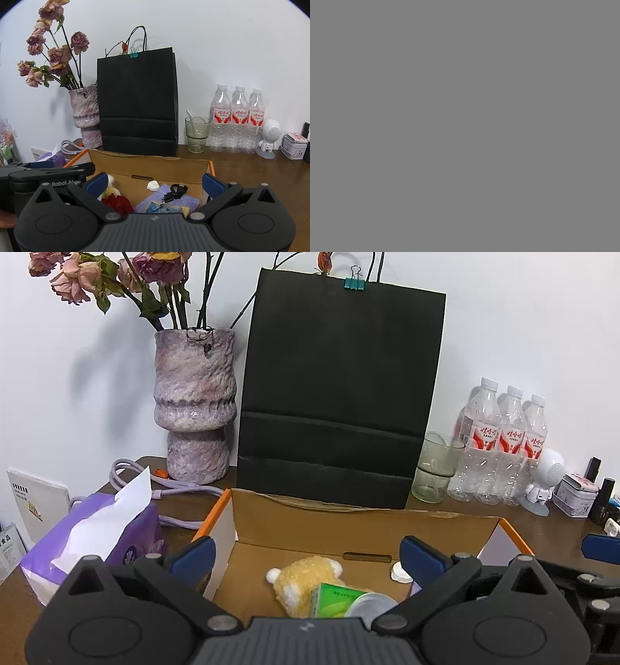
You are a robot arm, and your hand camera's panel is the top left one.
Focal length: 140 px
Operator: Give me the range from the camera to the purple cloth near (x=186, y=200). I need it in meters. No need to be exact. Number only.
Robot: 0.28
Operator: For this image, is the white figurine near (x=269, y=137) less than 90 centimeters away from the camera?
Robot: yep
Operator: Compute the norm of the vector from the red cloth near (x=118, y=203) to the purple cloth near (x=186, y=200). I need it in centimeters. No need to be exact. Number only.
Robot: 15
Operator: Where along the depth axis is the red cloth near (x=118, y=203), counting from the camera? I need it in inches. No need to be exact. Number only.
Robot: 8
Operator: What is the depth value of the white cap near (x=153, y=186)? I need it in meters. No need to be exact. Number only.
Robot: 0.32
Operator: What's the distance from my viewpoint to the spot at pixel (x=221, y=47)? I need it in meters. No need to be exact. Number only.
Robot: 0.37
